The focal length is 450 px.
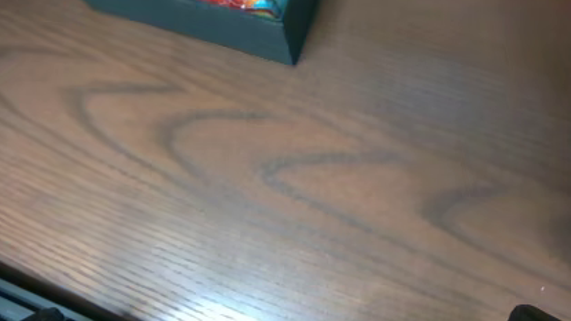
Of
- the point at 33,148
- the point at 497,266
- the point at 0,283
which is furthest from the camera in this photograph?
the point at 33,148

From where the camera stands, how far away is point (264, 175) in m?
0.378

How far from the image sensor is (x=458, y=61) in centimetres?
37.7

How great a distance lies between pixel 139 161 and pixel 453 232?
0.885 ft

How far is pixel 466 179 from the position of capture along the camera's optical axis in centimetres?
35.8

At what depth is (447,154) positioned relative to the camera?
36.3 centimetres

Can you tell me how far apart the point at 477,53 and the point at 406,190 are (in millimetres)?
131

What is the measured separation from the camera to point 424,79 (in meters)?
0.378

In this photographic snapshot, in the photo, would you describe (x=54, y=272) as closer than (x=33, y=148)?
Yes

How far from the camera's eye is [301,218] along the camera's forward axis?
368mm

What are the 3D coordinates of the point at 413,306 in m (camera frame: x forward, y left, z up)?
(0.344, -0.099, -0.114)

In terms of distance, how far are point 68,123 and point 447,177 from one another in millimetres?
337

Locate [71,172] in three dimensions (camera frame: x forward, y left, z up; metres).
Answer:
(0.400, 0.193, -0.011)

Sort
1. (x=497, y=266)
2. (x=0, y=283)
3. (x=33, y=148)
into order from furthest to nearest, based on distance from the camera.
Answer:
(x=33, y=148)
(x=0, y=283)
(x=497, y=266)

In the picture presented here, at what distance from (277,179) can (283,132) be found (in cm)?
4.1

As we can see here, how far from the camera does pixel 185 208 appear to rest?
381 mm

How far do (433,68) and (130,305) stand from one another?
0.324 meters

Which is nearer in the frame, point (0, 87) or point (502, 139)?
point (502, 139)

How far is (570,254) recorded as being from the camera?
0.338 m

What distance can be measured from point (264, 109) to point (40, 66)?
22.2 cm

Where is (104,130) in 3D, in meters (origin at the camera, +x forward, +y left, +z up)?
(0.404, 0.164, 0.027)

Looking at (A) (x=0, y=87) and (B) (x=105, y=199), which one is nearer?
(B) (x=105, y=199)

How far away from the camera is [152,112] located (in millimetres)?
402
